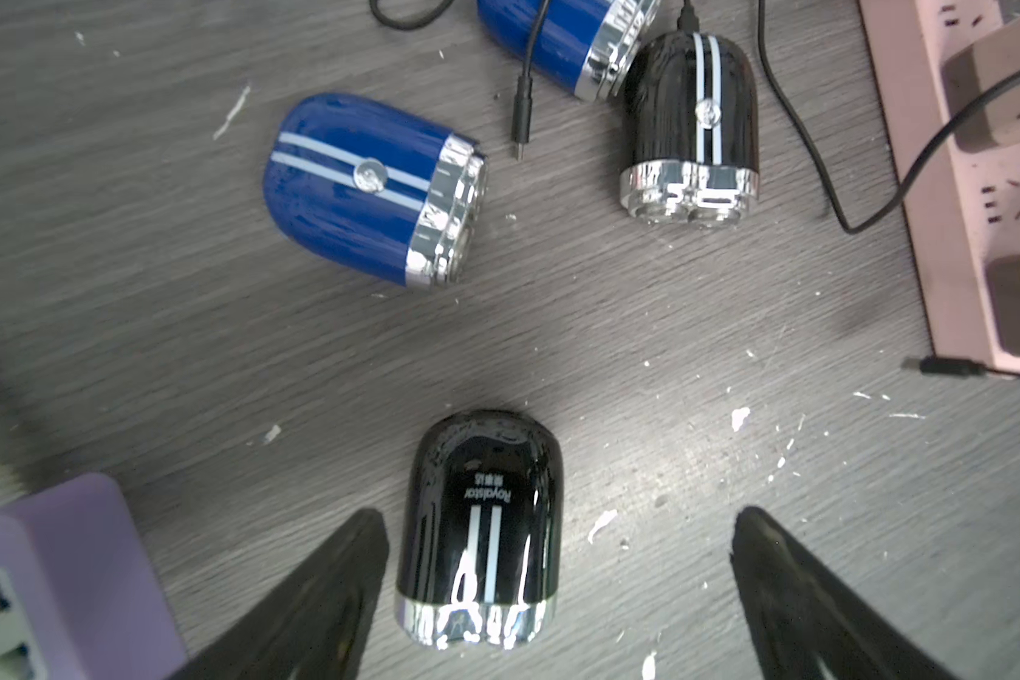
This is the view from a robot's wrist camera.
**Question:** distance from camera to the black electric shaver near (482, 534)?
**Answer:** 0.130 m.

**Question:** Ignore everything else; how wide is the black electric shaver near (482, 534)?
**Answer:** 0.051 m.

